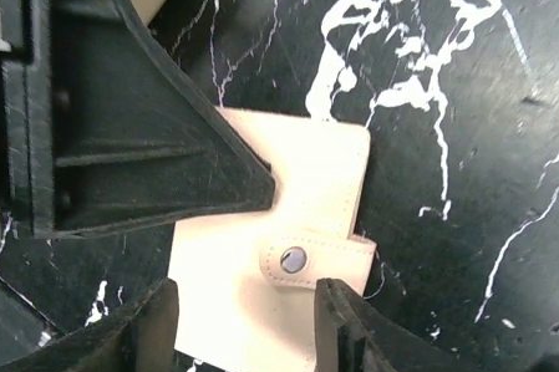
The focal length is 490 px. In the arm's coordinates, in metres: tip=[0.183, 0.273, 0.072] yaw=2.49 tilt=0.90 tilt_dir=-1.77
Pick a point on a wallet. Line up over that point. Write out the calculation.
Wallet: pixel (244, 270)
Spot straight below the gripper: (296, 267)
Gap right in the image ≈ -0.023 m
Gap up in the image ≈ -0.004 m
Image right, in the arm's axes = (cos(yaw), sin(yaw)) = (cos(2.49), sin(2.49)) = (-0.795, 0.606)
Image up, in the arm's axes = (-sin(yaw), cos(yaw)) = (-0.606, -0.795)
Move = gap right × image right + gap up × image up = -0.023 × (-0.795, 0.606) + (-0.004) × (-0.606, -0.795) = (0.021, -0.011) m
Goal = tip + move = (0.183, 0.273) + (0.021, -0.011) = (0.204, 0.262) m
Length of the move = √(0.021² + (-0.011)²) = 0.024 m
Already lined up (within 0.02 m)? 0.024 ≥ 0.02, so no
